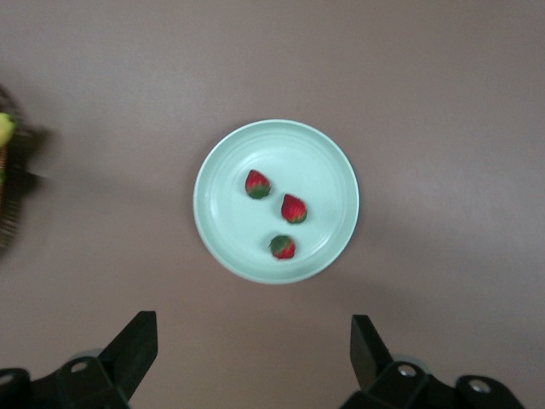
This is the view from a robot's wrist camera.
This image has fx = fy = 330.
Estimate the camera's range to the plate near column 328, row 166. Roughly is fine.
Somewhere near 41 centimetres.
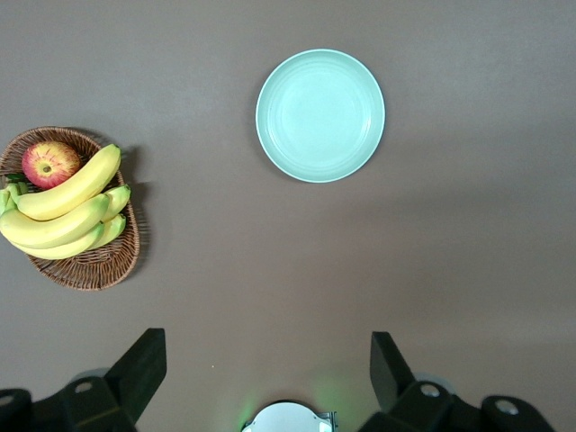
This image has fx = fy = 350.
Estimate the camera's range to the plate near column 320, row 114. Roughly is fine.
Somewhere near 55 centimetres.
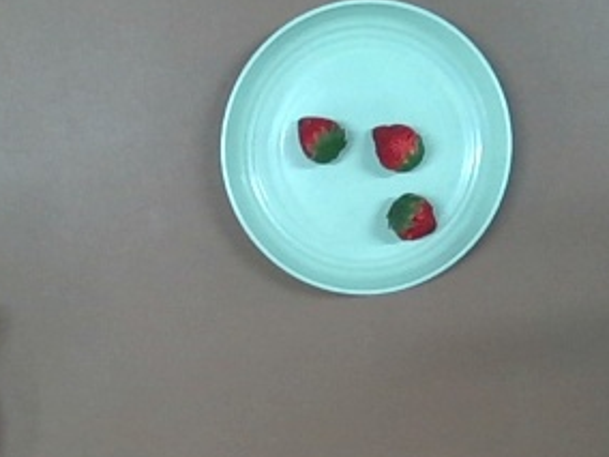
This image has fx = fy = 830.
Estimate the camera's range to the plate near column 286, row 222. Roughly is fine.
Somewhere near 60 centimetres.
